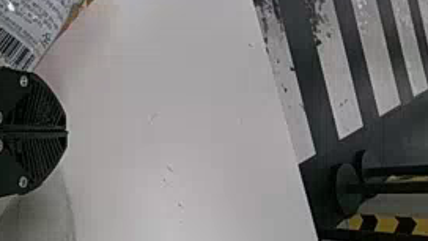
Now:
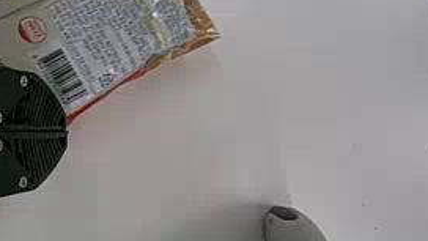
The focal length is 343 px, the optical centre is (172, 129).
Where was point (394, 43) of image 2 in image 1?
[203, 14]
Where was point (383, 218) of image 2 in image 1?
[188, 193]
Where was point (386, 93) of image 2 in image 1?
[193, 64]
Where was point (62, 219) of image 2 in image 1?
out of view
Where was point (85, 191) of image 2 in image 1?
out of view
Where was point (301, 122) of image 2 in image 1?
[81, 87]
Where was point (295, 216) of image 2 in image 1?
[32, 190]
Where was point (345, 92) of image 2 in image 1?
[142, 58]
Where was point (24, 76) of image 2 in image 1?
on the gripper
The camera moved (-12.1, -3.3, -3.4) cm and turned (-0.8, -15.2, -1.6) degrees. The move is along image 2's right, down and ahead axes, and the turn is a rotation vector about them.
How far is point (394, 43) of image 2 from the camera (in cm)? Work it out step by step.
Match in image 1: (203, 14)
Lens distortion: small
Corrected for the turn = (203, 14) rotated by (0.8, 15.2, 1.6) degrees = (303, 3)
Disparity in x = 303 - 394 = -91 px
Pixels from centre = 303 - 172 = 131 px
Depth = (focal length * move right - pixels from centre * move ahead) / disparity = (343 * (-12.1) - 131 * (-3.4)) / (-91) = (-4150.3 - (-445.4)) / (-91) = -3704.9 / (-91) = 40.7 cm
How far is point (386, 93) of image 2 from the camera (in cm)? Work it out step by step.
Match in image 1: (193, 64)
Lens distortion: small
Corrected for the turn = (193, 64) rotated by (0.8, 15.2, 1.6) degrees = (290, 57)
Disparity in x = 290 - 386 = -96 px
Pixels from centre = 290 - 172 = 118 px
Depth = (focal length * move right - pixels from centre * move ahead) / disparity = (343 * (-12.1) - 118 * (-3.4)) / (-96) = (-4150.3 - (-401.2)) / (-96) = -3749.1 / (-96) = 39.1 cm
